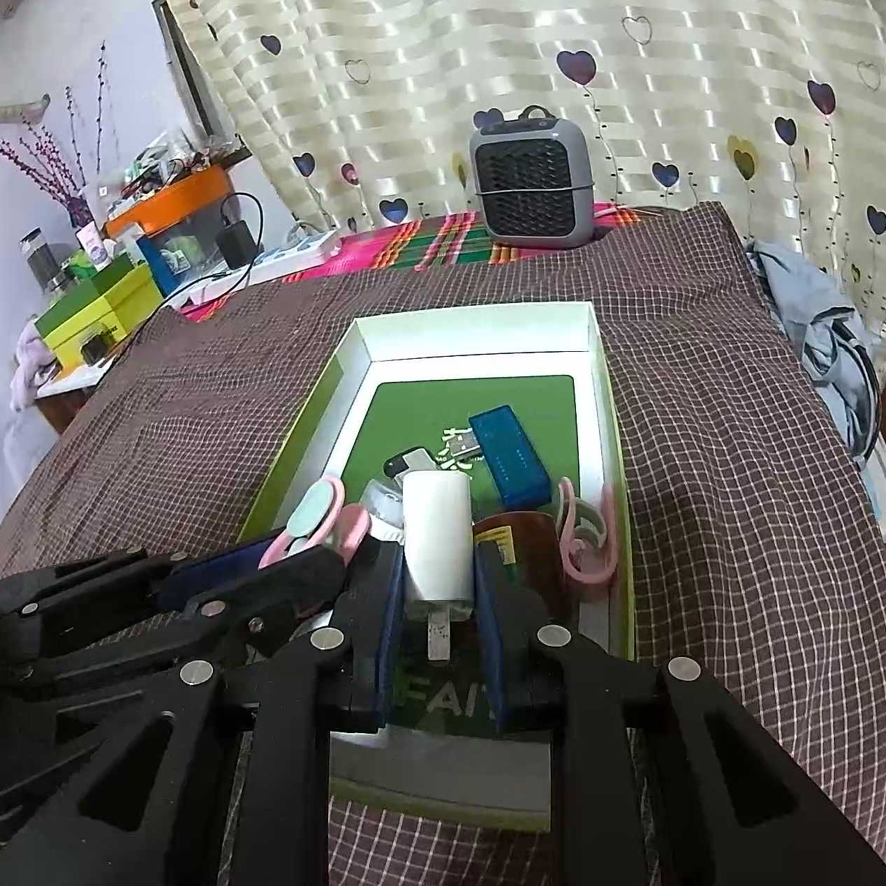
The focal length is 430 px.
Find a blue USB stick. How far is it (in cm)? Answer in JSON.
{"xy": [519, 474], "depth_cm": 17.3}
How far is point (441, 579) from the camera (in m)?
0.109
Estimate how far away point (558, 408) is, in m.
0.216
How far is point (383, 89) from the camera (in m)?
0.505
